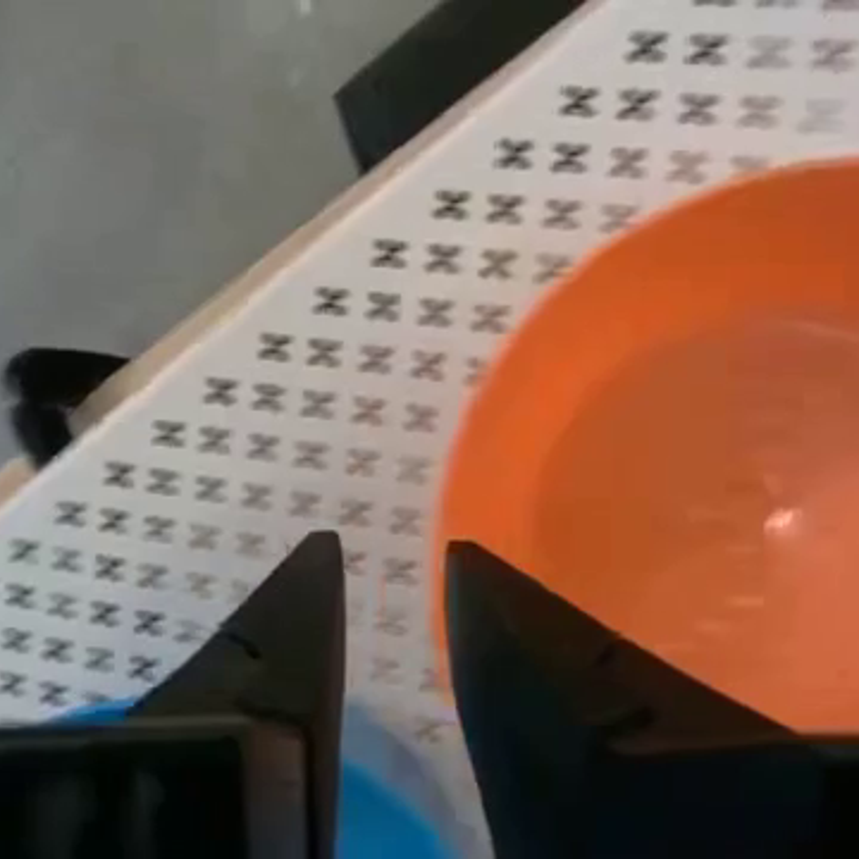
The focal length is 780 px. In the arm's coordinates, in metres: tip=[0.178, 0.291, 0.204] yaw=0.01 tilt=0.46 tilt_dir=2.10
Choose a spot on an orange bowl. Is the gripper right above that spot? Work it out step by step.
Orange bowl: pixel (771, 449)
Going straight down, the gripper lands at: (444, 539)
Offset right in the image ~ 0.063 m
Offset up in the image ~ 0.018 m
Image right, in the arm's axes = (cos(yaw), sin(yaw)) = (cos(0.01), sin(0.01)) = (1.000, 0.010)
Image up, in the arm's axes = (-sin(yaw), cos(yaw)) = (-0.010, 1.000)
Move = offset right * image right + offset up * image up = 0.063 * (1.000, 0.010) + 0.018 * (-0.010, 1.000) = (0.063, 0.019) m
Goal = tip + move = (0.178, 0.291) + (0.063, 0.019) = (0.241, 0.310) m
Distance to move = sqrt(0.063**2 + 0.019**2) = 0.066 m
Lined up (within 0.02 m)? 0.066 >= 0.02, so no
